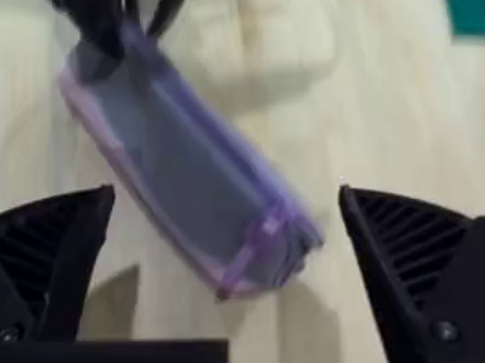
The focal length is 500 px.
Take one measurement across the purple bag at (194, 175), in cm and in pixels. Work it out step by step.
True size ≈ 20.5 cm
Opposite edges: (78, 47), (288, 279)
Apparent size = √((288 − 78)² + (279 − 47)²) = 313 px
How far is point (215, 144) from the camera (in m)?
0.284
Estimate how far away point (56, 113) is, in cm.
38.2
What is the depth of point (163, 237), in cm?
36.1
